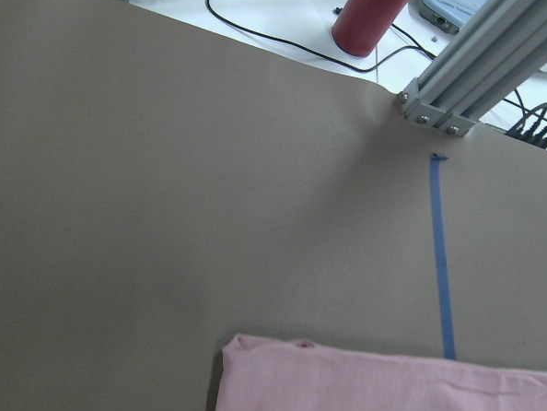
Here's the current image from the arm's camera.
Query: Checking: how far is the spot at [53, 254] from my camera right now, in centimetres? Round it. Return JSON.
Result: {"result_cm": 24}
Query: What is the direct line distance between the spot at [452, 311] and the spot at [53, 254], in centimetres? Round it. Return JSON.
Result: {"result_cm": 27}
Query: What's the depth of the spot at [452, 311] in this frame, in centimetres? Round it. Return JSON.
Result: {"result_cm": 31}
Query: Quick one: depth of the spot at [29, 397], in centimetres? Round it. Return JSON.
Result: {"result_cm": 21}
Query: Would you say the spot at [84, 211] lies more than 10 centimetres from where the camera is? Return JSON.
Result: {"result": true}
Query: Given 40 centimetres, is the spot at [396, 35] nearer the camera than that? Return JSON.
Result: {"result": false}
